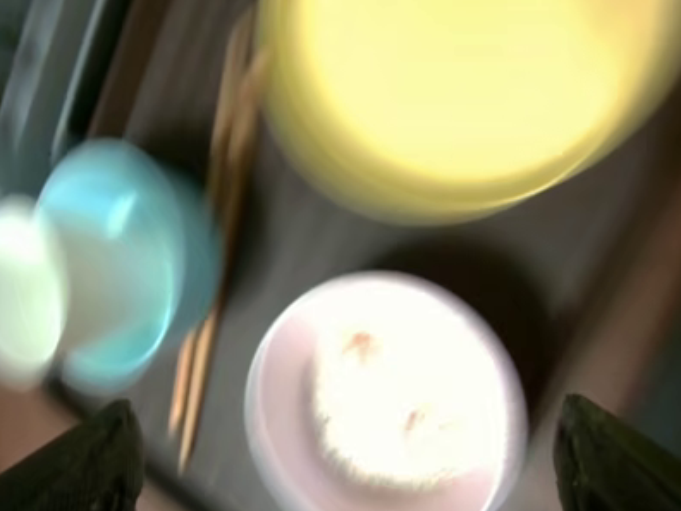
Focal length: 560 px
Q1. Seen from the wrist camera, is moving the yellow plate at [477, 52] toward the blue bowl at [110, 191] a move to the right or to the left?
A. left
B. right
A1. A

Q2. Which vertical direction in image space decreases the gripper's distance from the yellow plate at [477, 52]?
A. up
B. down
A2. A

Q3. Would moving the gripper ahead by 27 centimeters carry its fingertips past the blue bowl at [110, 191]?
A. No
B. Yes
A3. B

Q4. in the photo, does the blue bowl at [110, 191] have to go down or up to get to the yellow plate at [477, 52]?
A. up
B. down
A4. A

